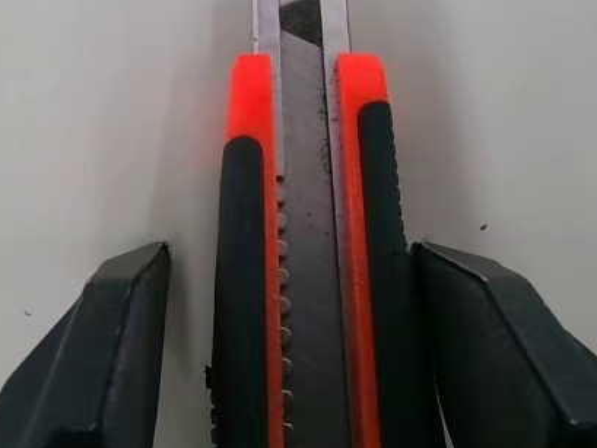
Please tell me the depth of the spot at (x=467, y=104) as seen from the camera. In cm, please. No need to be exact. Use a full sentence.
Measured from the camera, the spot at (x=467, y=104) is 11 centimetres away.

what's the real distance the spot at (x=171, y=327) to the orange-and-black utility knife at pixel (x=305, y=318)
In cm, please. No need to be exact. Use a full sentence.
The actual distance between the spot at (x=171, y=327) and the orange-and-black utility knife at pixel (x=305, y=318) is close to 2 centimetres.

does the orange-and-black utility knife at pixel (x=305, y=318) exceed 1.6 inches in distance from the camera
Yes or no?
yes

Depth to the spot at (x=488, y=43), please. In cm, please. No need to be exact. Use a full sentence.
From the viewpoint of this photo, the spot at (x=488, y=43) is 12 centimetres away.

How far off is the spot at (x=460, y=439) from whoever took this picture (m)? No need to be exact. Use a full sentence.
The camera sees the spot at (x=460, y=439) at a depth of 0.08 metres.

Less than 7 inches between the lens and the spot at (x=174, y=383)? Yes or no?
yes

